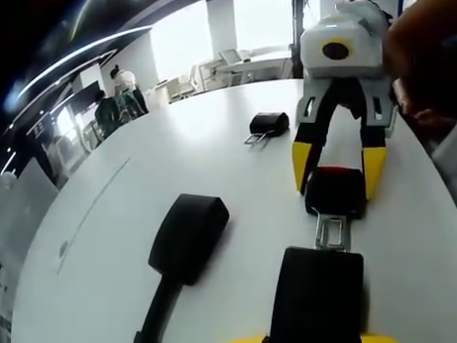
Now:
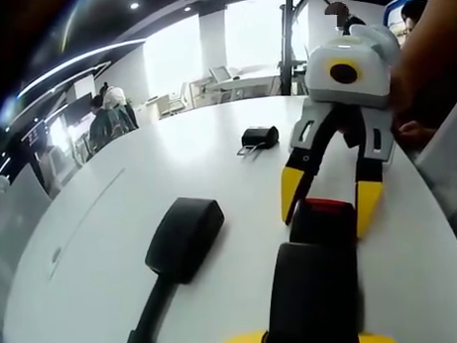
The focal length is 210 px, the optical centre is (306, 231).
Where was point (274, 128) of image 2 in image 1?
[284, 114]
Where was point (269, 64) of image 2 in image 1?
[280, 46]
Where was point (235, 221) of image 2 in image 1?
[240, 218]
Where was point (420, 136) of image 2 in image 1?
[437, 125]
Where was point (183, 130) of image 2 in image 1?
[191, 116]
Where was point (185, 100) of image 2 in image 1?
[196, 83]
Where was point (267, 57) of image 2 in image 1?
[278, 39]
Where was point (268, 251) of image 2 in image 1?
[274, 250]
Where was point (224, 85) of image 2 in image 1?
[234, 68]
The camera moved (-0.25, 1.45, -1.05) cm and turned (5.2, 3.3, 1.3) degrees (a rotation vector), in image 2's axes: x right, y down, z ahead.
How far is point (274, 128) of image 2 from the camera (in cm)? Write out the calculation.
In image 1: (284, 114)
Lens distortion: too large to triangulate
Depth ≈ 29.7 cm
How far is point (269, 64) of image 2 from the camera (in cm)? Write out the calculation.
In image 1: (280, 46)
Lens distortion: too large to triangulate
Depth ≈ 301.4 cm
